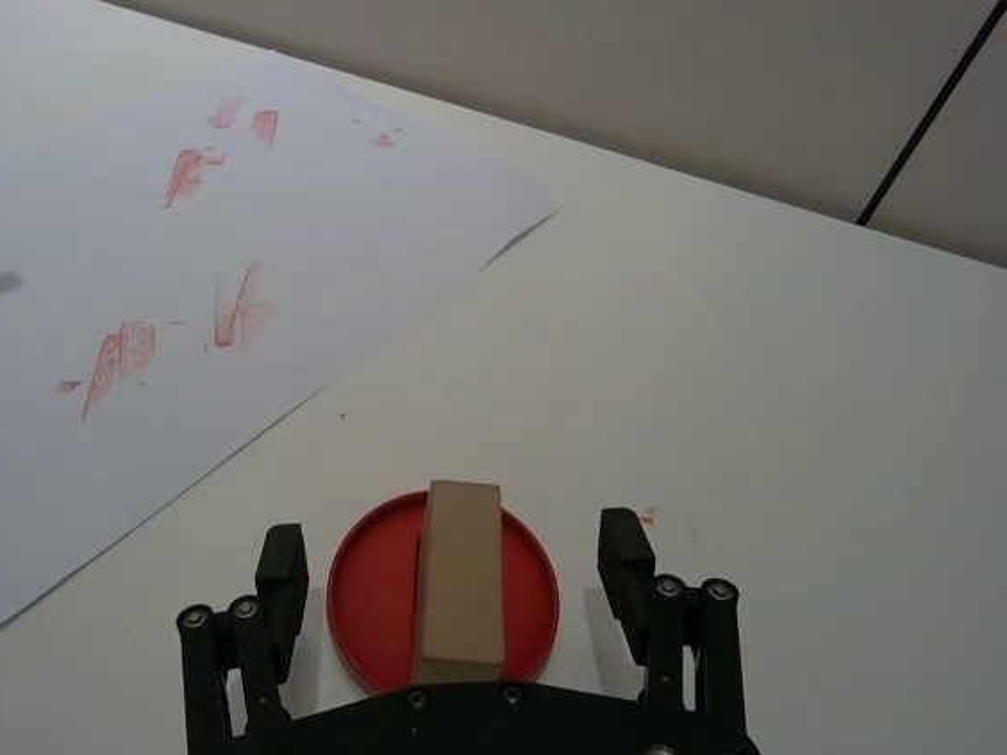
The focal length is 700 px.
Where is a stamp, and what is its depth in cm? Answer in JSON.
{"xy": [463, 577], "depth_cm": 16.6}
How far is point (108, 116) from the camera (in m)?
0.353
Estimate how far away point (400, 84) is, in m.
0.419
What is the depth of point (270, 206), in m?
0.321
